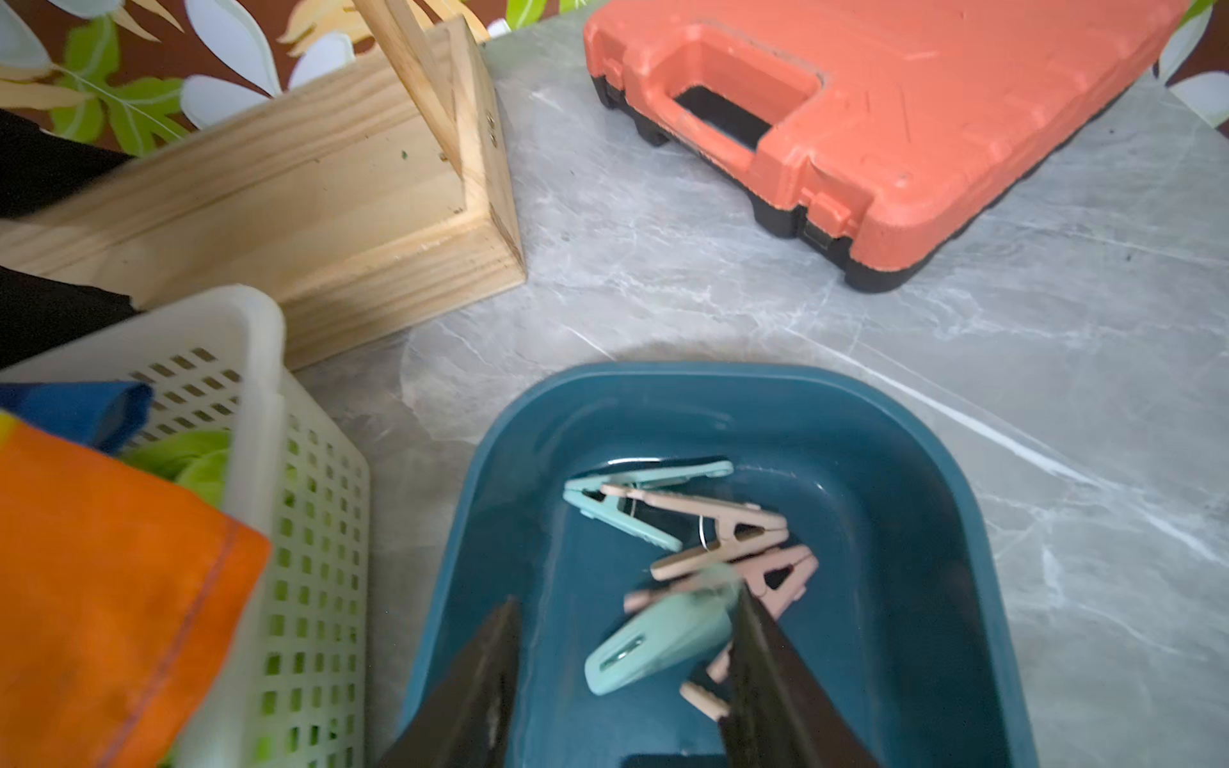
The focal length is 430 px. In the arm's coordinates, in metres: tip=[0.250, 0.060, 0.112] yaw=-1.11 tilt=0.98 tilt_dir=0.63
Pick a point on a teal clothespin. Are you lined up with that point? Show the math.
Teal clothespin: pixel (672, 625)
Spot straight below the gripper: (675, 633)
Error right in the picture ~ -0.001 m
Error up in the picture ~ 0.002 m
Picture right, in the arm's axes = (cos(yaw), sin(yaw)) = (cos(-1.11), sin(-1.11)) = (0.445, -0.896)
Picture up, in the arm's axes = (-sin(yaw), cos(yaw)) = (0.896, 0.445)
Move = error right * picture right + error up * picture up = -0.001 * (0.445, -0.896) + 0.002 * (0.896, 0.445) = (0.001, 0.002) m
Goal = tip + move = (0.250, 0.060) + (0.001, 0.002) = (0.251, 0.062) m
Distance to move = sqrt(0.001**2 + 0.002**2) = 0.002 m
Lined up (within 0.02 m)? 0.002 < 0.02, so yes
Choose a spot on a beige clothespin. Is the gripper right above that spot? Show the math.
Beige clothespin: pixel (736, 545)
Spot straight below the gripper: (675, 633)
Error right in the picture ~ 0.025 m
Error up in the picture ~ 0.030 m
Picture right, in the arm's axes = (cos(yaw), sin(yaw)) = (cos(-1.11), sin(-1.11)) = (0.445, -0.896)
Picture up, in the arm's axes = (-sin(yaw), cos(yaw)) = (0.896, 0.445)
Move = error right * picture right + error up * picture up = 0.025 * (0.445, -0.896) + 0.030 * (0.896, 0.445) = (0.038, -0.009) m
Goal = tip + move = (0.250, 0.060) + (0.038, -0.009) = (0.288, 0.051) m
Distance to move = sqrt(0.038**2 + (-0.009)**2) = 0.039 m
Lined up (within 0.02 m)? 0.039 >= 0.02, so no
